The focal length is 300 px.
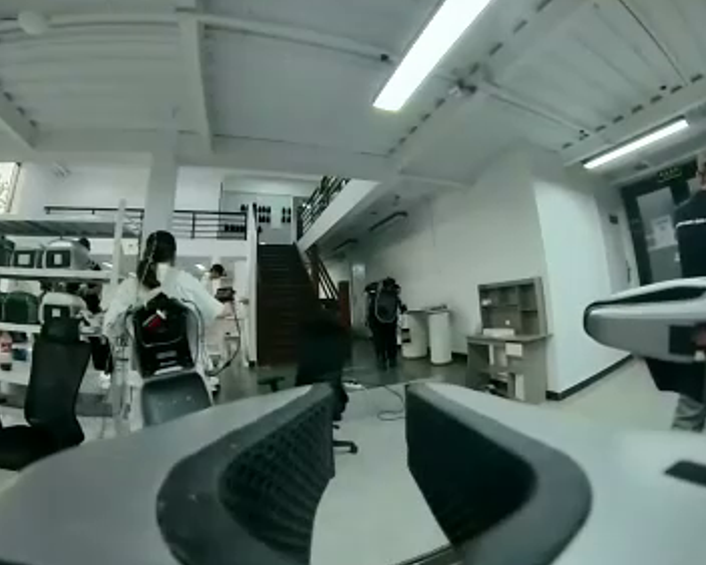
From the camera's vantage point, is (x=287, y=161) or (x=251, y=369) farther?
(x=251, y=369)

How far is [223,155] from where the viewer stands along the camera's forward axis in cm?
275.8

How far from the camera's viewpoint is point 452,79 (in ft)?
6.632

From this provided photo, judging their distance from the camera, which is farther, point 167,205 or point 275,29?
point 167,205

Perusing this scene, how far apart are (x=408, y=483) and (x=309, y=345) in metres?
1.243

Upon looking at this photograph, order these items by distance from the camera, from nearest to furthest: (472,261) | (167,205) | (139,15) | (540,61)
(139,15), (540,61), (167,205), (472,261)

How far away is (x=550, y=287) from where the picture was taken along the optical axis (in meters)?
2.841

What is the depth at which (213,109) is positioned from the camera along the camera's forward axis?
230.6 centimetres

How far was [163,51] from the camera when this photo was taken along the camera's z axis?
1550 mm

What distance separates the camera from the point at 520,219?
312.6 centimetres

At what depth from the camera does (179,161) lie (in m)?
2.652

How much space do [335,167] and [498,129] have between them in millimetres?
1812

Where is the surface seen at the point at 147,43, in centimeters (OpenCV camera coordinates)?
(-144.0, -156.9, 145.1)

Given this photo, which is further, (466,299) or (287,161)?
(466,299)

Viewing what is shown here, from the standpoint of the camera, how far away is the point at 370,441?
2519 mm

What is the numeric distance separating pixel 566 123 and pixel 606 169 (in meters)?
1.806

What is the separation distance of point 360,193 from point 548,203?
8.123 ft

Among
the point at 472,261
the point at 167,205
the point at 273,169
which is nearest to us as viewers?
the point at 167,205

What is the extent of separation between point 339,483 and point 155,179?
297.3 centimetres

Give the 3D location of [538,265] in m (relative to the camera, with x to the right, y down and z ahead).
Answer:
(1.996, -0.138, 2.952)

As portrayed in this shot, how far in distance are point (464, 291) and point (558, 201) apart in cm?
171.2

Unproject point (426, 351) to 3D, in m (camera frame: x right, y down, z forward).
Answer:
(1.128, 1.096, 4.661)

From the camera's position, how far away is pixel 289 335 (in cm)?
512.6
